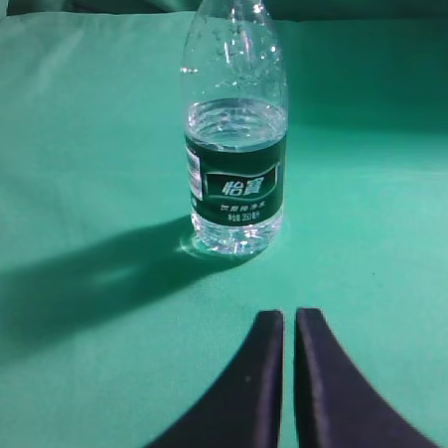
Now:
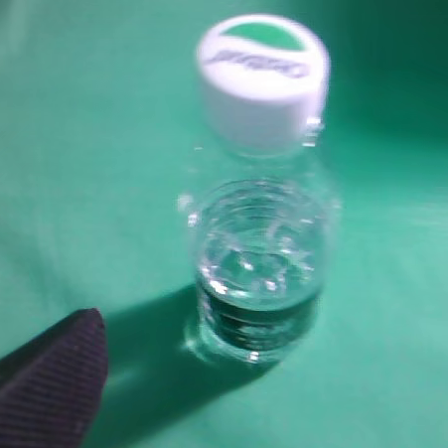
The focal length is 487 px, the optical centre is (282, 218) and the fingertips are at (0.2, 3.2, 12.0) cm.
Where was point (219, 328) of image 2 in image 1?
[206, 201]
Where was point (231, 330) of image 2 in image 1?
[216, 196]
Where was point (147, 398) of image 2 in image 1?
[149, 279]
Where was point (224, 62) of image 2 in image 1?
out of view
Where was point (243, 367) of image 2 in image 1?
[228, 259]
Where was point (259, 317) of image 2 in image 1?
[236, 166]
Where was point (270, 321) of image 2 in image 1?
[245, 173]
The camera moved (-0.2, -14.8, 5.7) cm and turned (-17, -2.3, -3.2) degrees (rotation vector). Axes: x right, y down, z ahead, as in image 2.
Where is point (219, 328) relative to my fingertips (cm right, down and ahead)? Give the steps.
Match in image 1: (206, 201)
Lens distortion: small
Corrected for the turn = (206, 201) rotated by (17, 2.3, 3.2) degrees = (228, 47)
Shift in y = 47 - 328 = -281 px
Pixels from centre = 47 - 218 = -171 px
Depth = (focal length × move down - pixels from centre × move ahead) / shift = (487 × (-14.8) - (-171) × 5.7) / (-281) = (-7207.6 - (-974.7)) / (-281) = -6232.9 / (-281) = 22.2 cm
Right of the camera = (x - centre x) × depth / focal length = (219 - 282) × 22.2 / 487 = -2.9 cm
Down from the camera = (y - centre y) × depth / focal length = (328 - 218) × 22.2 / 487 = 5.0 cm
From the fingertips = (right, down, depth) - fingertips = (-2.9, 5.0, 22.2) - (0.2, 3.2, 12.0) = (-3.1, 1.8, 10.2) cm
Between the fingers? no
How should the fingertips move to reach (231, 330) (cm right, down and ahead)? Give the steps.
Match in image 1: (216, 196)
Lens distortion: small
Corrected for the turn = (216, 196) rotated by (17, 2.3, 3.2) degrees = (238, 42)
Shift in y = 42 - 330 = -288 px
Pixels from centre = 42 - 218 = -176 px
Depth = (focal length × move down - pixels from centre × move ahead) / shift = (487 × (-14.8) - (-176) × 5.7) / (-288) = (-7207.6 - (-1003.2)) / (-288) = -6204.4 / (-288) = 21.5 cm
Right of the camera = (x - centre x) × depth / focal length = (231 - 282) × 21.5 / 487 = -2.3 cm
Down from the camera = (y - centre y) × depth / focal length = (330 - 218) × 21.5 / 487 = 4.9 cm
From the fingertips = (right, down, depth) - fingertips = (-2.3, 4.9, 21.5) - (0.2, 3.2, 12.0) = (-2.5, 1.7, 9.5) cm
Between the fingers? no
